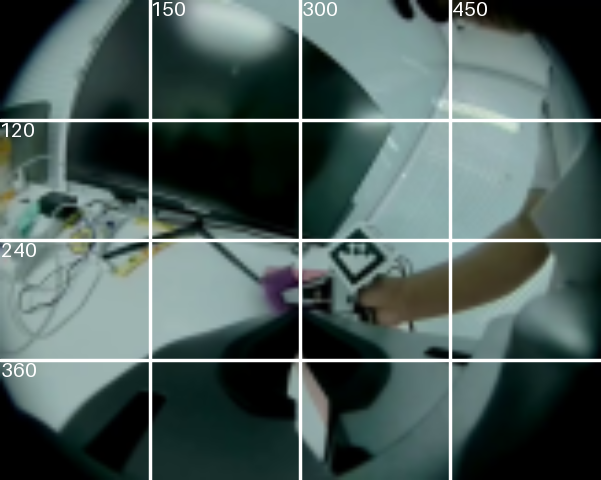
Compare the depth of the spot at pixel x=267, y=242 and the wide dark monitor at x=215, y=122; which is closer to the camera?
The wide dark monitor at x=215, y=122.
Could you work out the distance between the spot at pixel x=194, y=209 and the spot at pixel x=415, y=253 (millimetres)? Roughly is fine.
825 millimetres.
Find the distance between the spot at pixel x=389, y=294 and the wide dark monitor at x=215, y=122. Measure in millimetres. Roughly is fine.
336 millimetres.
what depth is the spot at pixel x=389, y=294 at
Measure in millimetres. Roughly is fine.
153 millimetres.
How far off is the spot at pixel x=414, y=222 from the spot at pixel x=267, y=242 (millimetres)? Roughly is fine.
695 millimetres.
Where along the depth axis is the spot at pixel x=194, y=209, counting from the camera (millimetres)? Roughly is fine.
211 millimetres.
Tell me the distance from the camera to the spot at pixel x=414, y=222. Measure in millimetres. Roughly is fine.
583 millimetres.
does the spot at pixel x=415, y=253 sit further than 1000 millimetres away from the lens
No.
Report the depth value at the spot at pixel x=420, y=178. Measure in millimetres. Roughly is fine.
571 millimetres.
